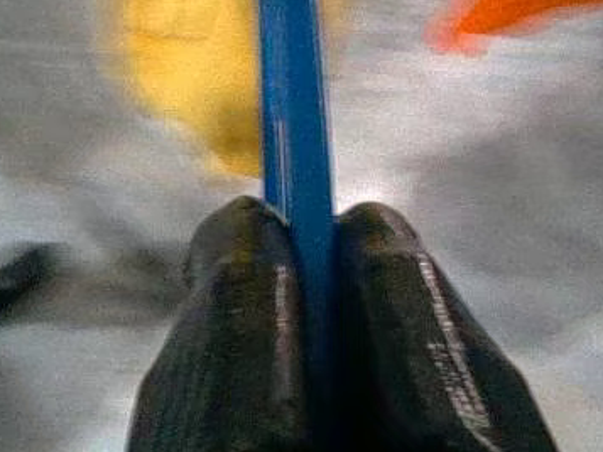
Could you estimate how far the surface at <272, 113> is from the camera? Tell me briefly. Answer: I'd estimate 10.2 cm.
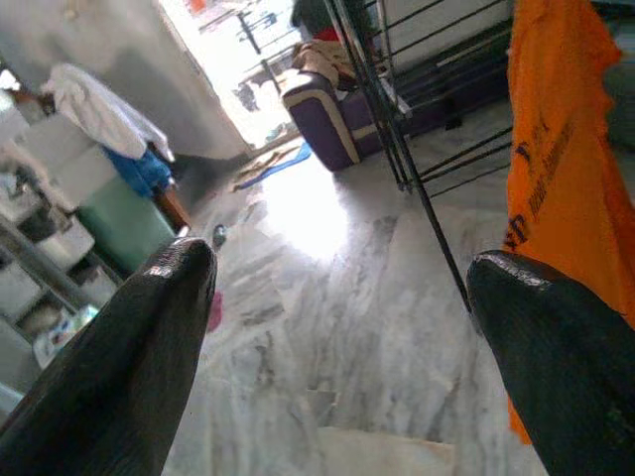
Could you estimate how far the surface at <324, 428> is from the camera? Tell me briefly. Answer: I'd estimate 92.1 cm.
